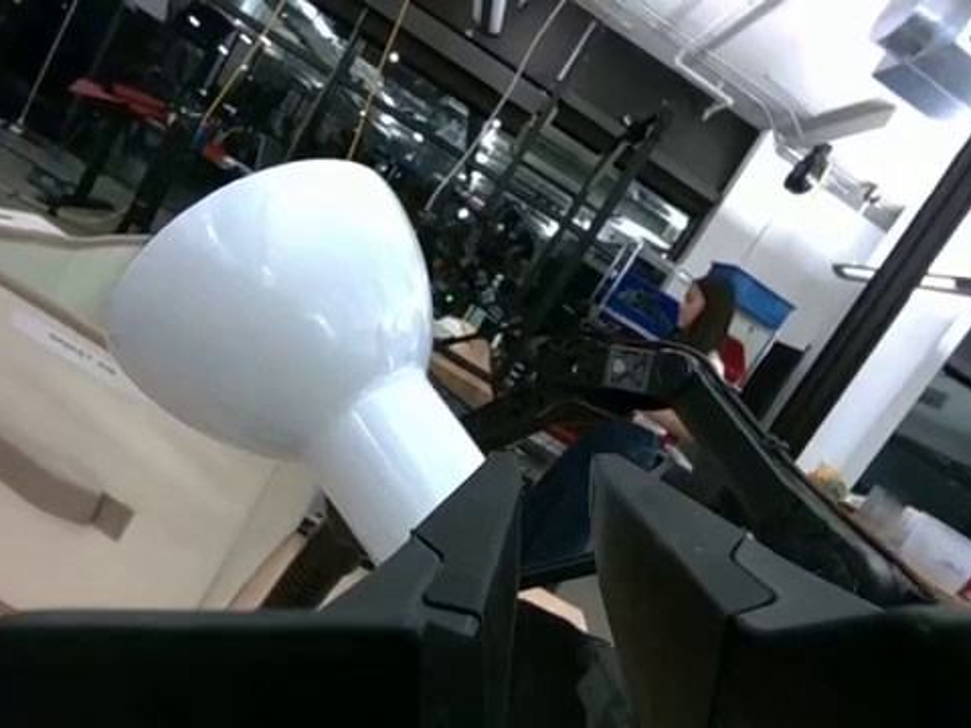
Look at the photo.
- Camera's-eye view: which sideways move, left or right, would risk hitting the white lamp?
- left
- Which way, left or right, should a helper shove the white lamp, as seen by the camera, so the gap between it and the gripper shrinks?
- right
- Nudging the beige box seen at (x=25, y=474) so it sits further from the image's vertical centre line means moving it which way, left or right?
- left
